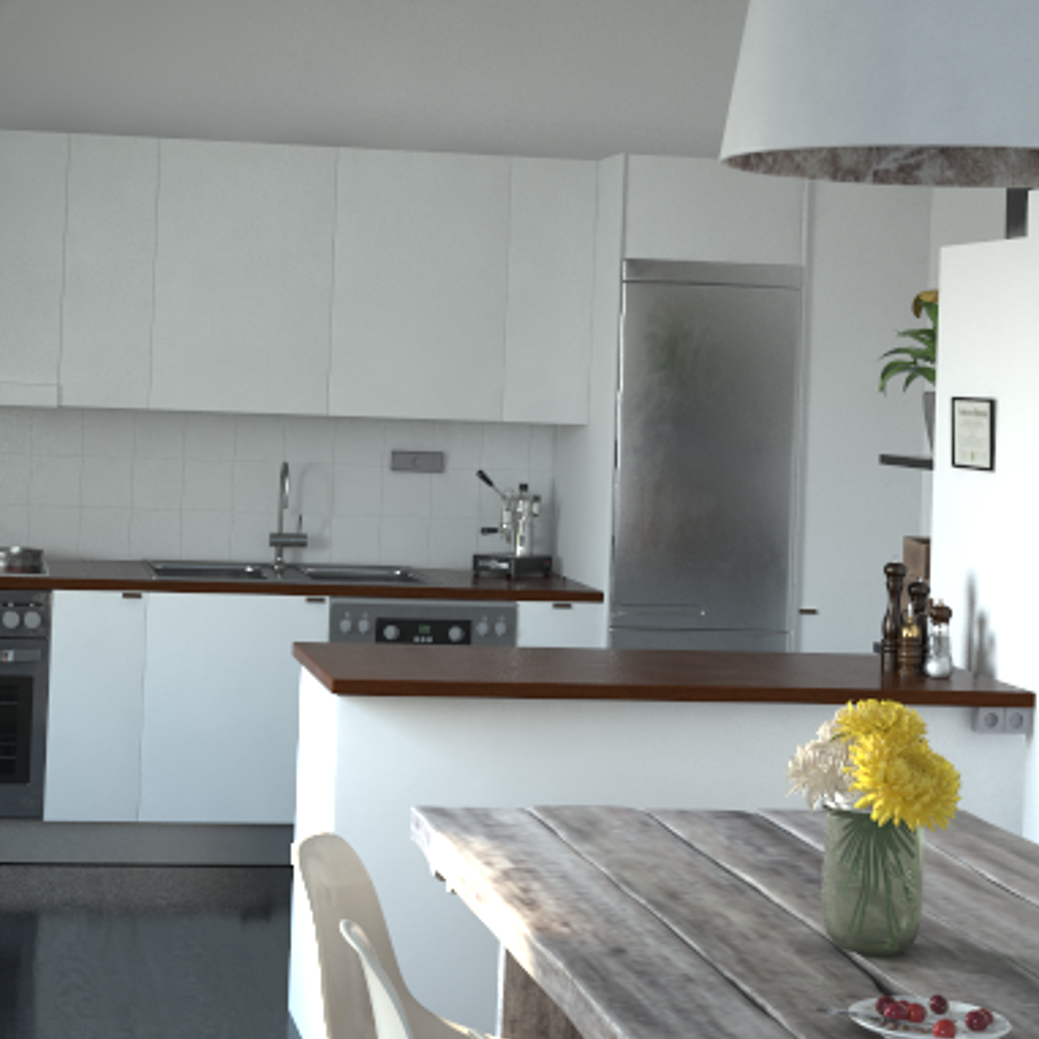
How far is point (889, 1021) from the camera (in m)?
3.099
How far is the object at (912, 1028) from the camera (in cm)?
311.9
